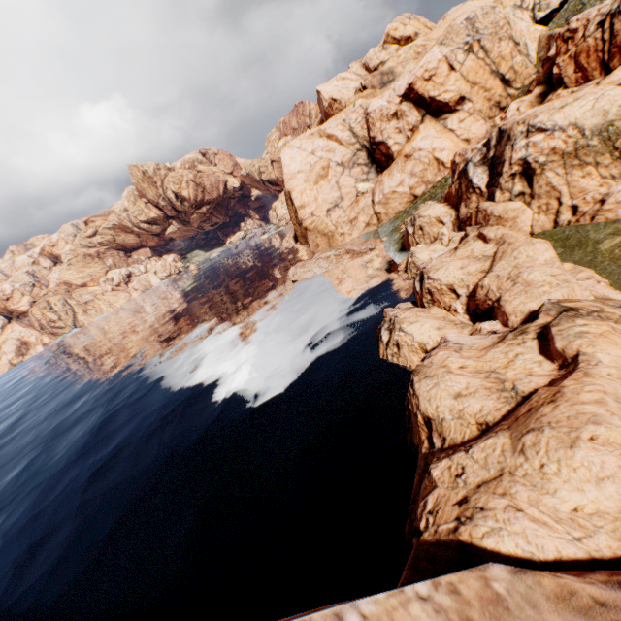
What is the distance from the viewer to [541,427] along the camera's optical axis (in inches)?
302

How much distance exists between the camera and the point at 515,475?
23.6 feet

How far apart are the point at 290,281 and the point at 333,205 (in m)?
21.9

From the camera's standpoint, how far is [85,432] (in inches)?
1276

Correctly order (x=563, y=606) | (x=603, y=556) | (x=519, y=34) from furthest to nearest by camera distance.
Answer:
1. (x=519, y=34)
2. (x=603, y=556)
3. (x=563, y=606)

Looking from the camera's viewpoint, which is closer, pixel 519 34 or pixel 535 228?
pixel 535 228

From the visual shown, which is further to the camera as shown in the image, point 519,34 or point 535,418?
point 519,34

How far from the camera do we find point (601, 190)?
18.7 meters

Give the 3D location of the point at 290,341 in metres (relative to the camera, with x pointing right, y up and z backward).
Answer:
(-1.91, -2.94, -29.89)

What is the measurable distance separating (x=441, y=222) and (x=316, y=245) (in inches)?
1217

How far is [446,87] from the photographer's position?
4944cm

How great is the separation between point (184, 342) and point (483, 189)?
4038cm

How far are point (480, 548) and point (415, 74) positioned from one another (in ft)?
205

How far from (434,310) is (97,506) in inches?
1048

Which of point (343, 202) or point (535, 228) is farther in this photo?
point (343, 202)

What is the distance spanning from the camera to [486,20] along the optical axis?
49125mm

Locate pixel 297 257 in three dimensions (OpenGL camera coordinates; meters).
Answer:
(-2.57, 10.37, -60.91)

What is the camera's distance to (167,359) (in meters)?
41.5

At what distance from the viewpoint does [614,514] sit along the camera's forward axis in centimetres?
600

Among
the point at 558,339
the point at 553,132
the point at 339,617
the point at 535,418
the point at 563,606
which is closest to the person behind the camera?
the point at 563,606

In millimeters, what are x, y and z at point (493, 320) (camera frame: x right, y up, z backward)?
(9858, -549, -16734)

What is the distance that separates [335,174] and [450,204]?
36002mm

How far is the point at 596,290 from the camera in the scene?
14.1m
